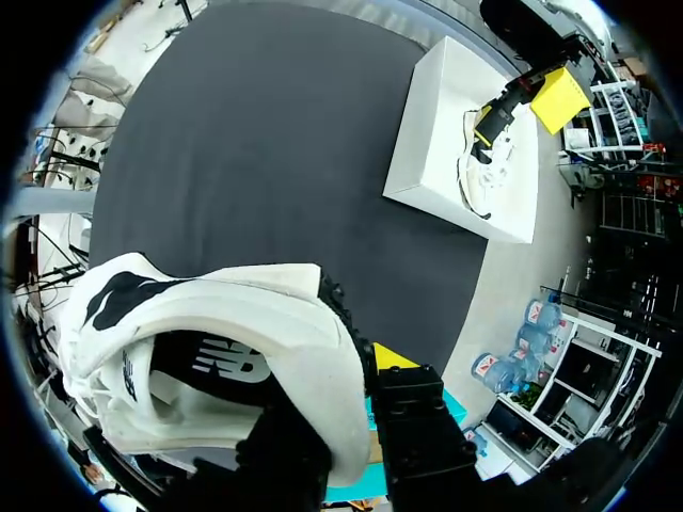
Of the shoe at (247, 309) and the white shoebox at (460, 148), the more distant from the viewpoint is the white shoebox.
